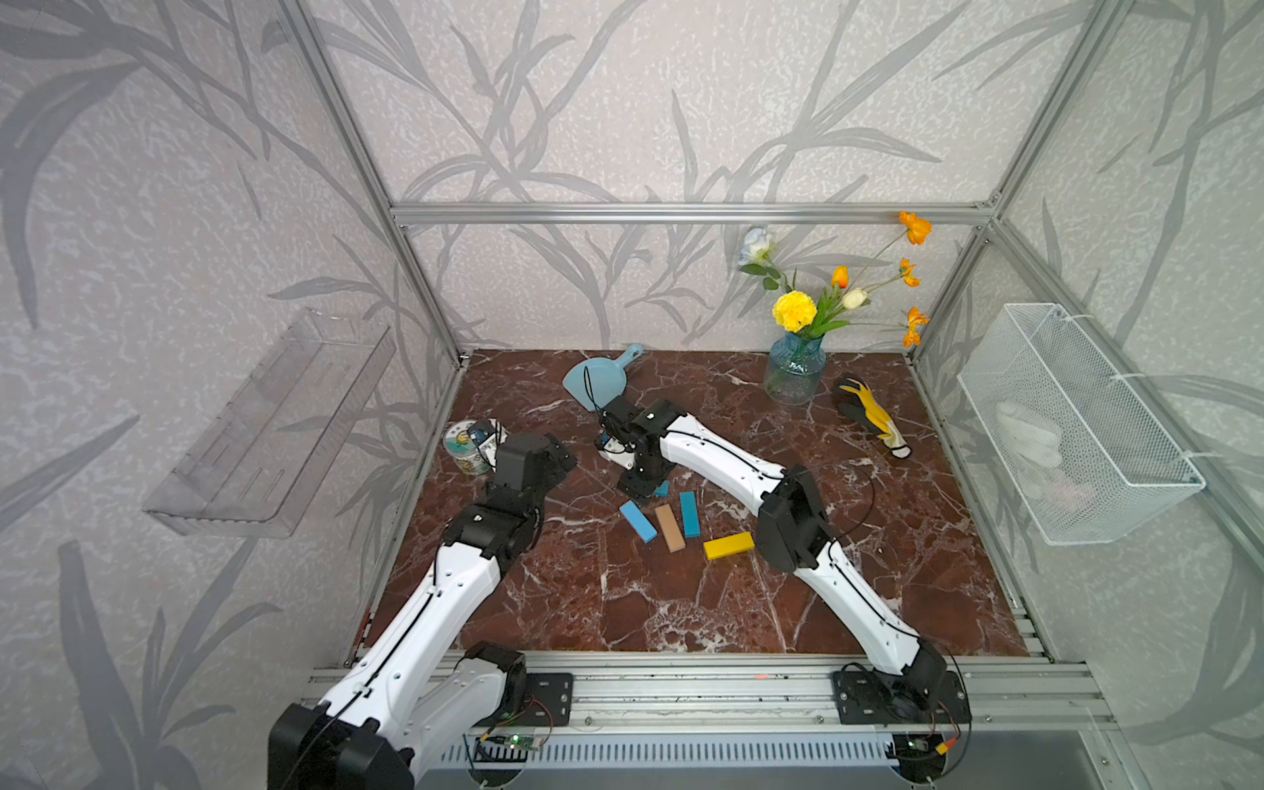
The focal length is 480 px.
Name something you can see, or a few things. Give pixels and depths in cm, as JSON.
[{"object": "long yellow block", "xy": [715, 548], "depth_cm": 91.1}, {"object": "yellow and orange artificial flowers", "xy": [807, 302], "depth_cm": 88.7}, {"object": "aluminium front rail", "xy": [703, 694], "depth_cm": 76.7}]
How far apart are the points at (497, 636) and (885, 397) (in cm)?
96.3
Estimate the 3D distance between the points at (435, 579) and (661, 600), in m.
0.46
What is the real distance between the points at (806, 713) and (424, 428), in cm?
97.5
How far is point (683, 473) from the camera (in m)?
1.02
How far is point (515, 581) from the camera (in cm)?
87.4
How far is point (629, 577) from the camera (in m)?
0.88
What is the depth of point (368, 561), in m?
0.92
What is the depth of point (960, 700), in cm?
74.6
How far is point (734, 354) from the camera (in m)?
1.24
